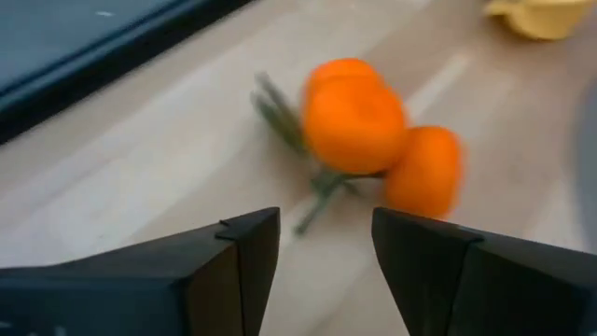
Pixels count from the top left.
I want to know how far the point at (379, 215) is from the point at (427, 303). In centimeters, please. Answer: Approx. 3.4 cm
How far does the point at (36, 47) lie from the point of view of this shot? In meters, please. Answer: Approx. 0.225 m
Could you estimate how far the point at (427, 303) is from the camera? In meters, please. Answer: Approx. 0.074 m
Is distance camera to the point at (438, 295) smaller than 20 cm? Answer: Yes
